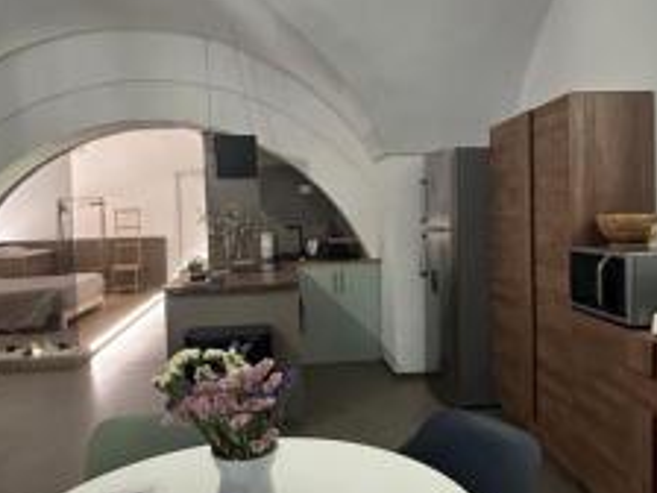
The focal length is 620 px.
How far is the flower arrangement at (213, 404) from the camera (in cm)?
129.1
